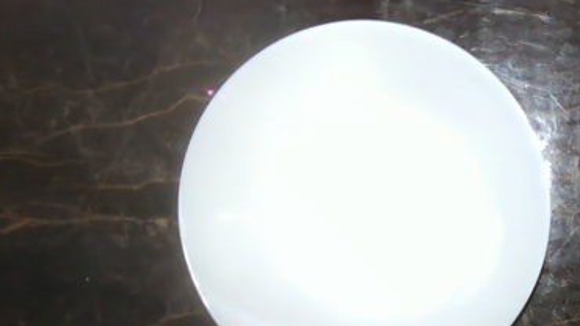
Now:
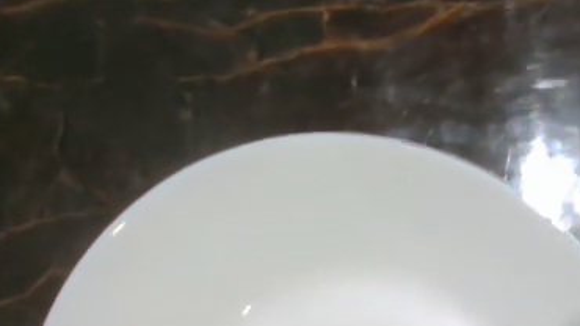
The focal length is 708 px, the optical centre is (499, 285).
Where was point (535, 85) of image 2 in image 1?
[493, 11]
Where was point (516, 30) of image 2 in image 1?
out of view
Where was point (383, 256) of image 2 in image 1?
[400, 98]
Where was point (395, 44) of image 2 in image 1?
out of view
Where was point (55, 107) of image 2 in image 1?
out of view
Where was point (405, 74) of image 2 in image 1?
out of view
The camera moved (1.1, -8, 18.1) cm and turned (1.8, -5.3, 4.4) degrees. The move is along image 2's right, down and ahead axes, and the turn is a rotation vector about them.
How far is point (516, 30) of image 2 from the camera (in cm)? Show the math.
Match in image 1: out of view, so can't triangulate
Estimated depth ≈ 24.4 cm
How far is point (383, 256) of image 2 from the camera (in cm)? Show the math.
Match in image 1: (400, 98)
Lens distortion: small
Without the rotation = (400, 98) rotated by (-1.8, 5.3, -4.4) degrees = (454, 129)
Parallax in y = 129 - 256 = -127 px
Pixels from centre = 129 - 285 = -156 px
Depth = (focal length × move down - pixels from centre × move ahead) / parallax = (708 × (-8) - (-156) × 18.1) / (-127) = (-5664 - (-2823.6)) / (-127) = -2840.4 / (-127) = 22.4 cm
